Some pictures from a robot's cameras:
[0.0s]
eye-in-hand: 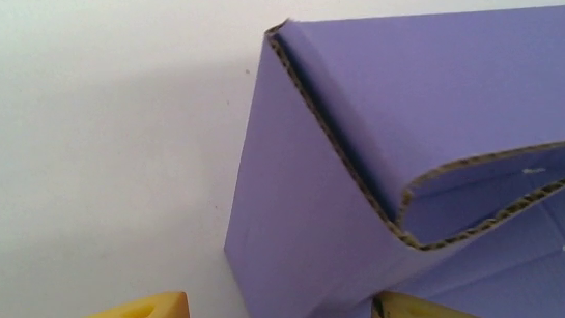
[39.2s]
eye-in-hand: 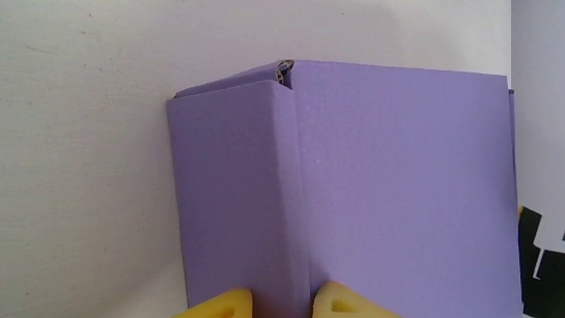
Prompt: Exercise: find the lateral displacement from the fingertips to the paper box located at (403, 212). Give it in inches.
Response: right: 1.3 in

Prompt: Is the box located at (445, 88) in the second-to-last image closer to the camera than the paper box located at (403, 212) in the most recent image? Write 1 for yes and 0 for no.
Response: 1

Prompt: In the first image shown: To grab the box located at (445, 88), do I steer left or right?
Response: right

